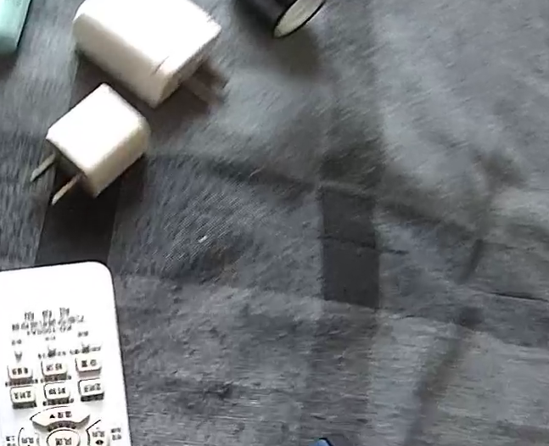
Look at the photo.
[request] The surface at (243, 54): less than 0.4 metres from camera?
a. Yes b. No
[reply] a
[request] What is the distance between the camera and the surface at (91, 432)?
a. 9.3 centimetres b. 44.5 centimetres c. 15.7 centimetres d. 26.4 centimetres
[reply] c
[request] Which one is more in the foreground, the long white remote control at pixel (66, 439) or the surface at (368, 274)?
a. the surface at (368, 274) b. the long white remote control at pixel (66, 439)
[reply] b
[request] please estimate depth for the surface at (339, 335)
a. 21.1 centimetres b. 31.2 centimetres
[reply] a
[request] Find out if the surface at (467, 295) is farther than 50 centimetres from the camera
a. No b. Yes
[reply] a
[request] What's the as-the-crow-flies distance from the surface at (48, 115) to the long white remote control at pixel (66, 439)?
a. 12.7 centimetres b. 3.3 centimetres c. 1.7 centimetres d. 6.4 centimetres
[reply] a
